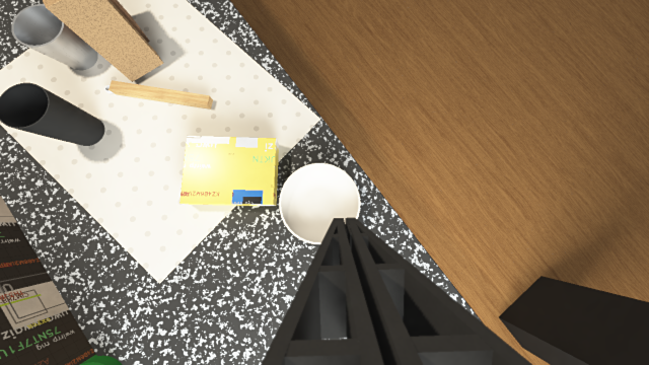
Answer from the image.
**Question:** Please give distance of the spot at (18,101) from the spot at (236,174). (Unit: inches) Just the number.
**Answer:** 13

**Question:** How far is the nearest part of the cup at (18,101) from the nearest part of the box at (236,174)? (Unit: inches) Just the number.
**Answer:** 6

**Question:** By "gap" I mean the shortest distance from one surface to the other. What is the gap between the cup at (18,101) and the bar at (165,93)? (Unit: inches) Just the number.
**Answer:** 2

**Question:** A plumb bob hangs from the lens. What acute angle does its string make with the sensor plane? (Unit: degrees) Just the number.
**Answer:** 81

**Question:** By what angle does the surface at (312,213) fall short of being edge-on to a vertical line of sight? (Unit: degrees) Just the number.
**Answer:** 90

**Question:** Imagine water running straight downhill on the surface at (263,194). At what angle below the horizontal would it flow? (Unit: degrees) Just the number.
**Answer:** 0

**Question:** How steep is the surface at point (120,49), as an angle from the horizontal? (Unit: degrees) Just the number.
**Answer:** 76

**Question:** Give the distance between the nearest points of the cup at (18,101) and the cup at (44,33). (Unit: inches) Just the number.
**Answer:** 3

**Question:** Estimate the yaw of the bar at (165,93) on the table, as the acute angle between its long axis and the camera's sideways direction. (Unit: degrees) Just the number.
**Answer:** 8

